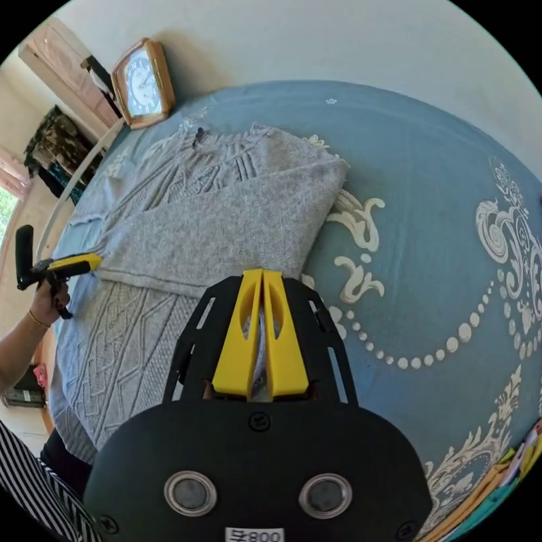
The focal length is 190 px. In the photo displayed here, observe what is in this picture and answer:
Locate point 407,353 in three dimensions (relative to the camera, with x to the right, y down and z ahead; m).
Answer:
(0.126, 0.073, 0.135)

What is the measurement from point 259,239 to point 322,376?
149mm

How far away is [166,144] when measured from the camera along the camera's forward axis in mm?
378

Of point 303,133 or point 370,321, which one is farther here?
point 303,133

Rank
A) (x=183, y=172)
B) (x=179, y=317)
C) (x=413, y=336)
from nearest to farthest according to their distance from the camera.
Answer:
(x=413, y=336) < (x=179, y=317) < (x=183, y=172)

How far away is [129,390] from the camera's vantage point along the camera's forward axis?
17.8 cm

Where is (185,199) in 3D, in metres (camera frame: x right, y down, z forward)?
(-0.124, -0.107, 0.248)

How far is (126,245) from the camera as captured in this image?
0.861 feet

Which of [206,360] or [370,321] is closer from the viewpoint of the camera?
[206,360]

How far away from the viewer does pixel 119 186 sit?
371 mm

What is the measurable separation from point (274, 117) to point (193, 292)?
33.9 centimetres

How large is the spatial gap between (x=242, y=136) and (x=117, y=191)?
0.36 meters

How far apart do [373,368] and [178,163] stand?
410 millimetres

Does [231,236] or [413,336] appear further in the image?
[231,236]

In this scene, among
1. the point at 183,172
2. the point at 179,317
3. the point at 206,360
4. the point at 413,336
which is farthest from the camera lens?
the point at 183,172

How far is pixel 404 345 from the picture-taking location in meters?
0.14

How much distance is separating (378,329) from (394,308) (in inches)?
0.97

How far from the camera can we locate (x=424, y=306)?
0.471 feet

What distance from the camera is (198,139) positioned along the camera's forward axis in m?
0.32

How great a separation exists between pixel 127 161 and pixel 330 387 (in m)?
0.75

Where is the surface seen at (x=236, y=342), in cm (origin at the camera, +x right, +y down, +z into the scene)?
(-1.4, 2.9, 7.2)

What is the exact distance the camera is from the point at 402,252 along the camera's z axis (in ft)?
0.54

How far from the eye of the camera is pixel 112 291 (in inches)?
9.75
